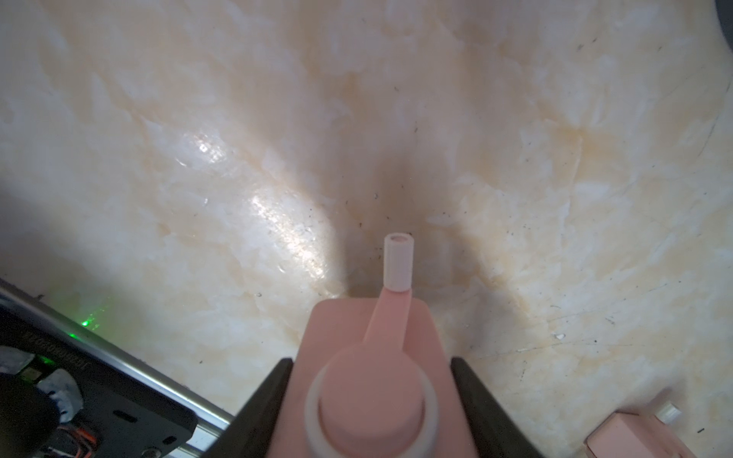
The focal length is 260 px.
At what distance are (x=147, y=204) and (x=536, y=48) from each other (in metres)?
0.20

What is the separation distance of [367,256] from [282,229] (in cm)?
5.2

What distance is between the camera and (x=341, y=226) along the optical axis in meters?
0.15

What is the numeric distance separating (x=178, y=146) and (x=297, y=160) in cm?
5.5

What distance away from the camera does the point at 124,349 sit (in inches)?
6.37

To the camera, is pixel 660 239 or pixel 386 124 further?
pixel 660 239

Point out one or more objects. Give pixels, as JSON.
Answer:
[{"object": "pink pencil sharpener", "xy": [368, 348]}]

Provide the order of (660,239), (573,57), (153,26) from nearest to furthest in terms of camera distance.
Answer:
(153,26) < (573,57) < (660,239)

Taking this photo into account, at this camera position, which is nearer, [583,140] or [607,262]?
[583,140]

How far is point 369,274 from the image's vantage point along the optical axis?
0.538 feet

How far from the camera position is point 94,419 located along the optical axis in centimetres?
16.7

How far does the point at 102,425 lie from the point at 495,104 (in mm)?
310

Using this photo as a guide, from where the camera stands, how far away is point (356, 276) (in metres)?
0.16

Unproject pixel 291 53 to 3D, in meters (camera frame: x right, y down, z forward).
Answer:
(-0.034, -0.071, 0.113)

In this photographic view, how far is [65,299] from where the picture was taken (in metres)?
0.14

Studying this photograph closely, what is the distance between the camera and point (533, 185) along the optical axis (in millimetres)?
155

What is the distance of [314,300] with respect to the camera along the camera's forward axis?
16.6 cm

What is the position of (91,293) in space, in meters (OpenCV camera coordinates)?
(-0.157, 0.035, 0.144)
